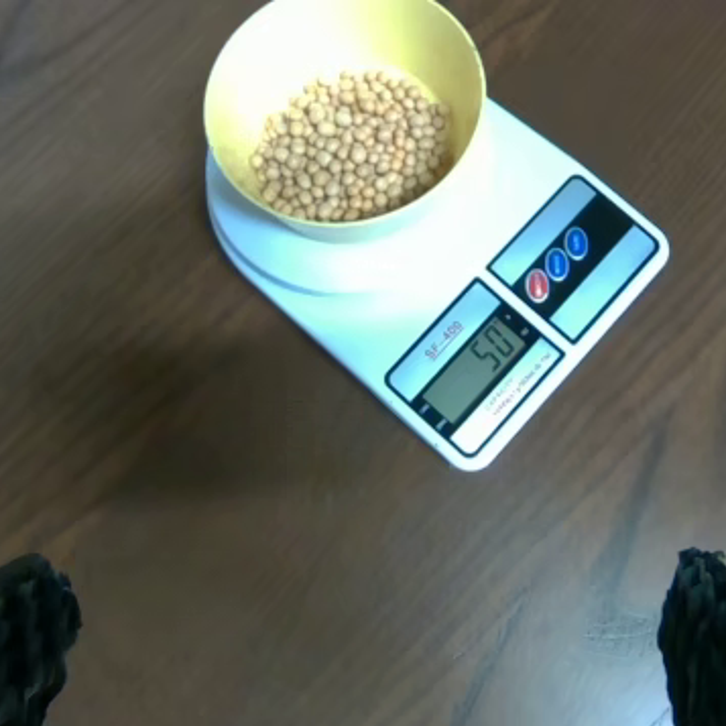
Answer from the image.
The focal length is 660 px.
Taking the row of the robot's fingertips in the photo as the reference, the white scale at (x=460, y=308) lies above it.
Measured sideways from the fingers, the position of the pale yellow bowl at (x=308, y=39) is 0.030 m to the left.
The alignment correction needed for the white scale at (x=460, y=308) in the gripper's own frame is 0.042 m to the right and 0.041 m down.
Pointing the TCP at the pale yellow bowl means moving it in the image up.
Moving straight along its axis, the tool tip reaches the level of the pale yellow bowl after 0.273 m.
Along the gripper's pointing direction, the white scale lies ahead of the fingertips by 0.223 m.
